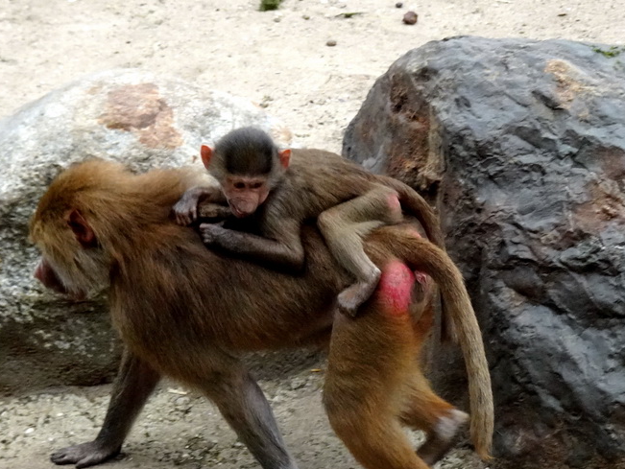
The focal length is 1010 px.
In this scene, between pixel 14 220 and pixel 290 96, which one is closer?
pixel 14 220

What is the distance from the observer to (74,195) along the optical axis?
4.32 metres

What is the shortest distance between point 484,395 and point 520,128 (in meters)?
1.46

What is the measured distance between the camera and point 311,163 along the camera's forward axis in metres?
4.48

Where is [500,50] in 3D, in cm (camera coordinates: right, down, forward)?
(96, -94, 527)

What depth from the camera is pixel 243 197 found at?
4288 mm

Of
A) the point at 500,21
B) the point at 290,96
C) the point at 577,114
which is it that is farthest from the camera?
the point at 500,21

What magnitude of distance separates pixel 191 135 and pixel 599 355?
8.36 ft

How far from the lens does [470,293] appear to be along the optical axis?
4820 millimetres

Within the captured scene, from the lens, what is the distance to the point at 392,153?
537 centimetres

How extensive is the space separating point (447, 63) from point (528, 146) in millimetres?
663

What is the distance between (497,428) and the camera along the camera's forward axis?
467 centimetres

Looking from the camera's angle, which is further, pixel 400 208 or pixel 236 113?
pixel 236 113

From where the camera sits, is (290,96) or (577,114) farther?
(290,96)

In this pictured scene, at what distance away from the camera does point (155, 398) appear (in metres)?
5.58

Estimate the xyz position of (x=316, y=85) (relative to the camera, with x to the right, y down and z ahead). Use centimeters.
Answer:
(3, -112, 765)

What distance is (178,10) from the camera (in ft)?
30.9

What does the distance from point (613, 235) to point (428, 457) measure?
1.31 metres

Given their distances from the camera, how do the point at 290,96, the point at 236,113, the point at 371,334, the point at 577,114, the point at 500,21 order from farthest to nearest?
the point at 500,21
the point at 290,96
the point at 236,113
the point at 577,114
the point at 371,334

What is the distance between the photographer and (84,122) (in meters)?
5.58

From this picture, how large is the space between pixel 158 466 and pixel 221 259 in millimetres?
1265

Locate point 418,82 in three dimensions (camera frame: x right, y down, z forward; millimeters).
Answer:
(543, -788, 5298)

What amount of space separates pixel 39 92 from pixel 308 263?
4370mm
